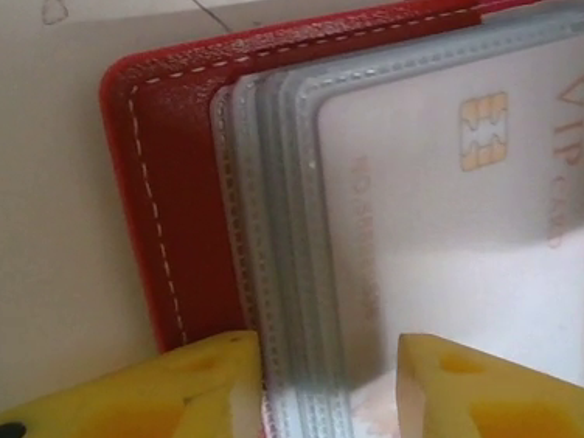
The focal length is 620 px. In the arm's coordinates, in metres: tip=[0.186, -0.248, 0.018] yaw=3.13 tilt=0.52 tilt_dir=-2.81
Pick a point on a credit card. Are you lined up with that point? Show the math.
Credit card: at (448, 229)
Going straight down, the gripper lands at: (329, 360)
Offset right in the picture ≈ 0.021 m
Offset up in the picture ≈ 0.018 m
Picture right, in the arm's axes = (cos(yaw), sin(yaw)) = (cos(3.13), sin(3.13)) = (-1.000, 0.012)
Picture up, in the arm's axes = (-sin(yaw), cos(yaw)) = (-0.012, -1.000)
Move = offset right · picture right + offset up · picture up = 0.021 · (-1.000, 0.012) + 0.018 · (-0.012, -1.000) = (-0.021, -0.018) m
Target = tip + move = (0.186, -0.248) + (-0.021, -0.018) = (0.165, -0.266) m
Distance to move = √((-0.021)² + (-0.018)²) = 0.028 m
Lined up (within 0.02 m)? 0.028 ≥ 0.02, so no
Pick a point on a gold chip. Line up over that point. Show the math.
Gold chip: at (483, 132)
Going straight down, the gripper lands at: (329, 360)
Offset right in the picture ≈ 0.026 m
Offset up in the picture ≈ 0.033 m
Picture right, in the arm's axes = (cos(yaw), sin(yaw)) = (cos(3.13), sin(3.13)) = (-1.000, 0.012)
Picture up, in the arm's axes = (-sin(yaw), cos(yaw)) = (-0.012, -1.000)
Move = offset right · picture right + offset up · picture up = 0.026 · (-1.000, 0.012) + 0.033 · (-0.012, -1.000) = (-0.026, -0.033) m
Target = tip + move = (0.186, -0.248) + (-0.026, -0.033) = (0.160, -0.281) m
Distance to move = √((-0.026)² + (-0.033)²) = 0.042 m
Lined up before the move (within 0.02 m)? 0.042 ≥ 0.02, so no
